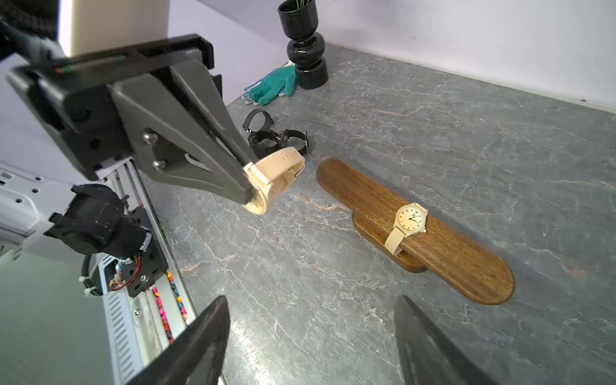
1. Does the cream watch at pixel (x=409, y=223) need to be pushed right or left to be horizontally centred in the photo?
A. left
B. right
A.
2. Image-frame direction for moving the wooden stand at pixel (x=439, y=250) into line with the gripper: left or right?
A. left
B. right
A.
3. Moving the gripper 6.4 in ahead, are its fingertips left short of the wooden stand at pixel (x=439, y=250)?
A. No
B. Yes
A.
